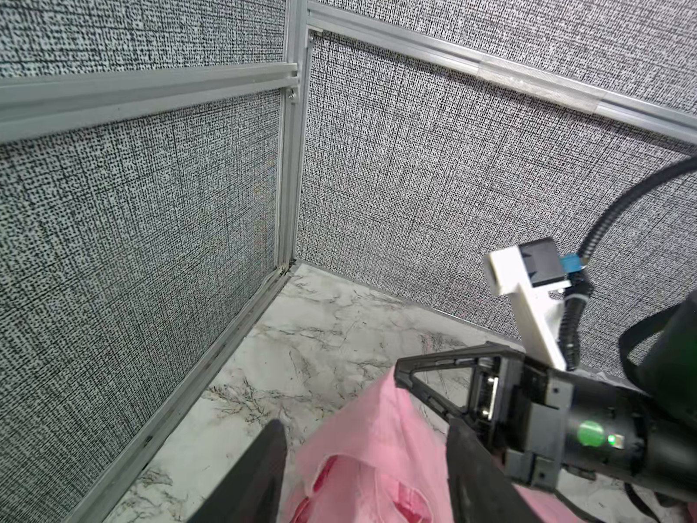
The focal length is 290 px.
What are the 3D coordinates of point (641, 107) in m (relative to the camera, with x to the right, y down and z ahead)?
(0.423, -0.208, 0.405)

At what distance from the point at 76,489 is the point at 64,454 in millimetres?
67

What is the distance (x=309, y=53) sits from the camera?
1.767 ft

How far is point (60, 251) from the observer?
0.288 m

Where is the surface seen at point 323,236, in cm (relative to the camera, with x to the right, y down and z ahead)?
(-6.0, -5.6, 74.0)

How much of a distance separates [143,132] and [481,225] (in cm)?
57.9

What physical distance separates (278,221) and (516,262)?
0.590 metres

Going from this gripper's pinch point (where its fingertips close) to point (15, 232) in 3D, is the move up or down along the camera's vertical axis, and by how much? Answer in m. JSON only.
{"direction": "up", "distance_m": 0.075}

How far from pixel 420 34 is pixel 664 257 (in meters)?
0.594

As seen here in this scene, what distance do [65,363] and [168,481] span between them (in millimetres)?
184

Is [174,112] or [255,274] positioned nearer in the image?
[174,112]

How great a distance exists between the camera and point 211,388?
475 millimetres

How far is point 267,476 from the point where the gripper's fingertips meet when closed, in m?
0.030

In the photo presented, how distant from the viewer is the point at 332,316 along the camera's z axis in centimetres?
63.2

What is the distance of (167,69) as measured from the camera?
0.321 metres

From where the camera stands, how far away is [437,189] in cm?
59.9

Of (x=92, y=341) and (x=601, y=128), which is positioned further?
(x=601, y=128)

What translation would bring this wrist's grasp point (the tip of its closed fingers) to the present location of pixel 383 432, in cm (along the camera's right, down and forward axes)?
(2.1, 6.2, 11.4)

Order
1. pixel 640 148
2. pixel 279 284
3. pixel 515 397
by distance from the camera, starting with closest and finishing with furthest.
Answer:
1. pixel 515 397
2. pixel 640 148
3. pixel 279 284

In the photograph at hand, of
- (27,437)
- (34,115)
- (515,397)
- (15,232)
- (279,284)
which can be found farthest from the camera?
(279,284)

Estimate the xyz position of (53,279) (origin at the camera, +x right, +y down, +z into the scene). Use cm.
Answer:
(-27.5, 1.6, 28.8)

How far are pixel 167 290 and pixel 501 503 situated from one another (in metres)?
0.474

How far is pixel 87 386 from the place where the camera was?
35.5 cm

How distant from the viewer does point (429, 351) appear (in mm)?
607

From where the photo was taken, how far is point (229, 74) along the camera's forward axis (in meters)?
0.392

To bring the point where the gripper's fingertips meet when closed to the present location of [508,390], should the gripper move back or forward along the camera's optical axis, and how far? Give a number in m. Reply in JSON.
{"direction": "forward", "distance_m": 0.101}

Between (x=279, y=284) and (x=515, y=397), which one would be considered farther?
(x=279, y=284)
